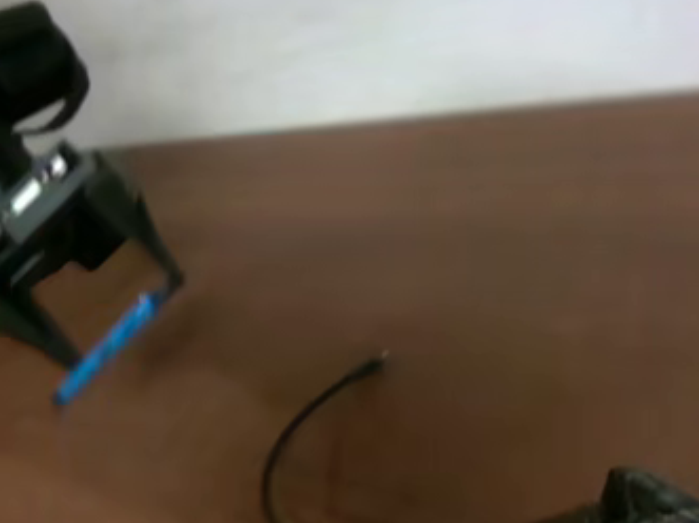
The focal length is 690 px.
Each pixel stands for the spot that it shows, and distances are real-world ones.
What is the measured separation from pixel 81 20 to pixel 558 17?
50.8cm

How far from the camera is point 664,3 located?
1.673ft

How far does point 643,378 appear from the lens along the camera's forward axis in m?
0.37

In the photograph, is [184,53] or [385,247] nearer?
[385,247]

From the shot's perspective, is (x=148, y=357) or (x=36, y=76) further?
(x=148, y=357)

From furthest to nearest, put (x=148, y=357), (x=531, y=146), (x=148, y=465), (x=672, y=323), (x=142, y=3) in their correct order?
(x=142, y=3), (x=531, y=146), (x=148, y=357), (x=148, y=465), (x=672, y=323)

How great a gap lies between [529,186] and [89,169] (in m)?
0.32

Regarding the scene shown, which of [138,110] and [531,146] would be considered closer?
[531,146]

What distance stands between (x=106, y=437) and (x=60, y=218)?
0.17 meters

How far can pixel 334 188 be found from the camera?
61.2cm

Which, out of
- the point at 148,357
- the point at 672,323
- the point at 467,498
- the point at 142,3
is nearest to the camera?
the point at 467,498

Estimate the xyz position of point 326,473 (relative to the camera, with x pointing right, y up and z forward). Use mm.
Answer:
(-14, -118, 385)

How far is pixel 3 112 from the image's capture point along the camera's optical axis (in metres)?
0.40

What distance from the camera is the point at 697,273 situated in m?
0.41

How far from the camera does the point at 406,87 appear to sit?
0.64 meters

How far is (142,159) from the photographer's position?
810 mm

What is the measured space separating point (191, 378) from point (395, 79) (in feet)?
1.10

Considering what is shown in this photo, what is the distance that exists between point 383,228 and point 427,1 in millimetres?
198

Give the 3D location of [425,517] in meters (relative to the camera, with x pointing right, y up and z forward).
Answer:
(0.036, -0.127, 0.348)

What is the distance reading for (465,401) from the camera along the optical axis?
0.39m

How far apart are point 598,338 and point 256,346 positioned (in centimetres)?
22.2

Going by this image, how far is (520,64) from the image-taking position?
1.920 ft

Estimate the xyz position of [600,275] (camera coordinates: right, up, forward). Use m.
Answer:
(0.151, -0.008, 0.434)
